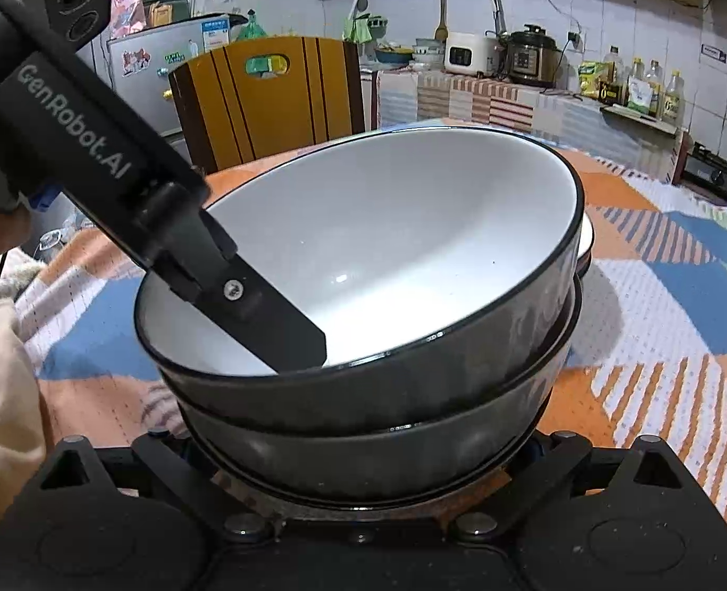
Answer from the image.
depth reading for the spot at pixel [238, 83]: 64.5 centimeters
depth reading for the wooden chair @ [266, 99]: 69.2 centimeters
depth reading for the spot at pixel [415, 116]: 162.4 centimeters
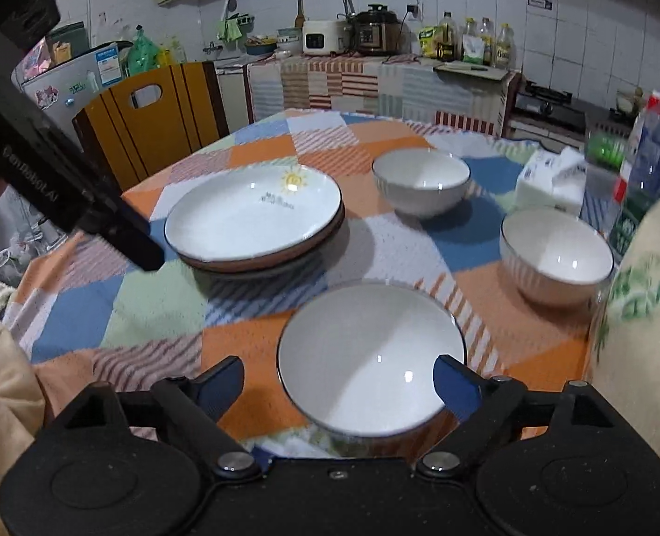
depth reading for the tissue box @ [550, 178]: 38.3 centimeters
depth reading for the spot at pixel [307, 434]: 22.8 centimeters
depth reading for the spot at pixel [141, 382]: 26.0 centimeters
